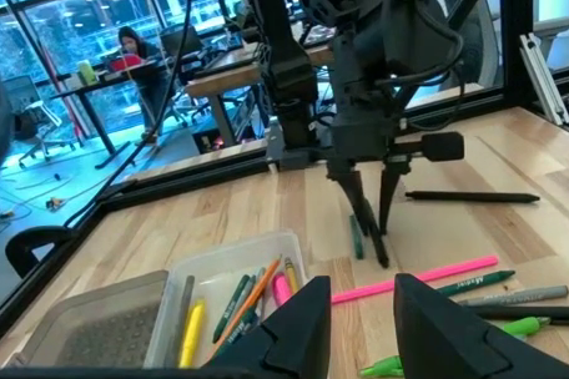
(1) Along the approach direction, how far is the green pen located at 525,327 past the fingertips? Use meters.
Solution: Still 0.15 meters.
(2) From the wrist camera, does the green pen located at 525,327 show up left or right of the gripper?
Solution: Right.
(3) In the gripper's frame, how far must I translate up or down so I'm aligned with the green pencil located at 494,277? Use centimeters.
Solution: Move the gripper 10 centimeters down.
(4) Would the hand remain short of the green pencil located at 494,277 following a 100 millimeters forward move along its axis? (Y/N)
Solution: Y
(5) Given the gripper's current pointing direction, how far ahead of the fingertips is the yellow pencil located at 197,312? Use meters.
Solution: About 0.23 meters along the axis.
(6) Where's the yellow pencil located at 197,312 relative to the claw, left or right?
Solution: Left!
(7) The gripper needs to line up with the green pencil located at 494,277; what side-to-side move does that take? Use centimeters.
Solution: Should be 13 centimeters right.
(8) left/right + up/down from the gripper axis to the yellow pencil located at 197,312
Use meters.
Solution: It's 0.13 meters left and 0.15 meters down.
